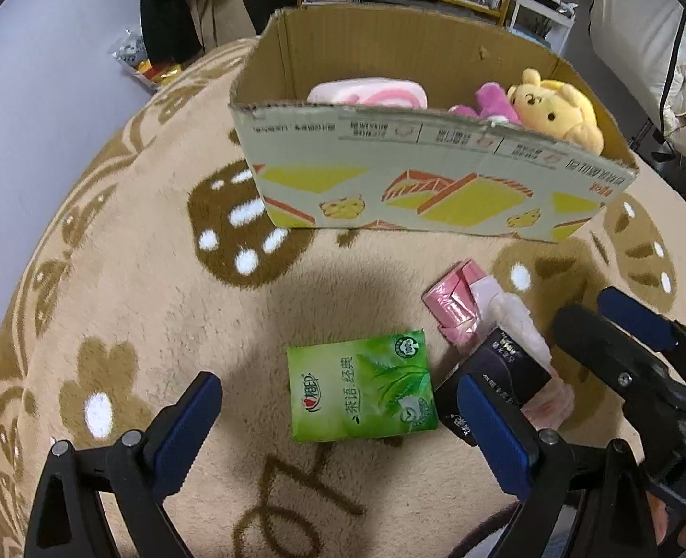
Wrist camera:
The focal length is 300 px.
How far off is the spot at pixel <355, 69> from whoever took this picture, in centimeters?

20.8 cm.

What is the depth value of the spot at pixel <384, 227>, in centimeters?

20.3 cm.

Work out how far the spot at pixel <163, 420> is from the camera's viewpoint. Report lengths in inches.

2.8 in.

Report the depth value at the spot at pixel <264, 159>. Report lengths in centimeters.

13.4 cm.

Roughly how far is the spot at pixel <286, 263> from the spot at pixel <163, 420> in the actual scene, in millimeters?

139 mm.

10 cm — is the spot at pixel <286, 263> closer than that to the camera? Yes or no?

No.

